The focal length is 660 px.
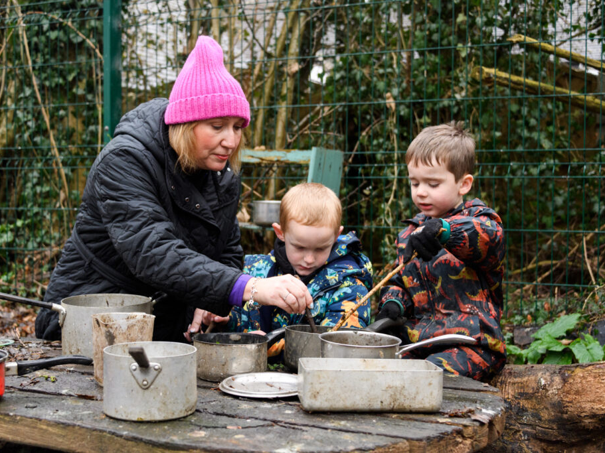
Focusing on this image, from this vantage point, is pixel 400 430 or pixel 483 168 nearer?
pixel 400 430

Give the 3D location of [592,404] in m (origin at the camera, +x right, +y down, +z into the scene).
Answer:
(1.03, 0.63, 2.32)

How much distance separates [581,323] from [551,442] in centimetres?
133

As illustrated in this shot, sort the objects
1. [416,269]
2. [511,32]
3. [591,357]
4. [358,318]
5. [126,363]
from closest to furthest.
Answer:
[126,363]
[358,318]
[416,269]
[591,357]
[511,32]

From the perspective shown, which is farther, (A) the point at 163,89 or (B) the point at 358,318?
(A) the point at 163,89

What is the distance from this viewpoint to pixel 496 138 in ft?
16.5

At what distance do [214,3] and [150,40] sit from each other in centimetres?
66

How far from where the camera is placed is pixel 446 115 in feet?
16.2

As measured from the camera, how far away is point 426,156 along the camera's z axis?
8.15 feet

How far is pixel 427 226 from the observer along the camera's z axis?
217cm

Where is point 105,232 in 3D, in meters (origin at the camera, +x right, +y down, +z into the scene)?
(-0.68, 0.02, 2.25)

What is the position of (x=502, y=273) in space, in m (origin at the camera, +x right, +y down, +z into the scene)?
(0.78, 0.18, 2.55)

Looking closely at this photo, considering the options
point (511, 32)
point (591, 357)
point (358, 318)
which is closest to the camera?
point (358, 318)

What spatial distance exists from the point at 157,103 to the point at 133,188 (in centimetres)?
46

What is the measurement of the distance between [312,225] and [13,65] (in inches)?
154

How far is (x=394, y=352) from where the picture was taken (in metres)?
1.51

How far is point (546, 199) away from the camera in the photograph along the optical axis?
4.95 metres

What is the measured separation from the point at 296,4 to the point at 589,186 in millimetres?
2542

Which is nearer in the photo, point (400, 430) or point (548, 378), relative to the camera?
point (400, 430)

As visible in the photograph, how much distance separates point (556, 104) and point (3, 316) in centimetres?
442

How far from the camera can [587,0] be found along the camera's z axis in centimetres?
376

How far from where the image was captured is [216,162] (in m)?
2.19

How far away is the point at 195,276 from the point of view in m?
1.81
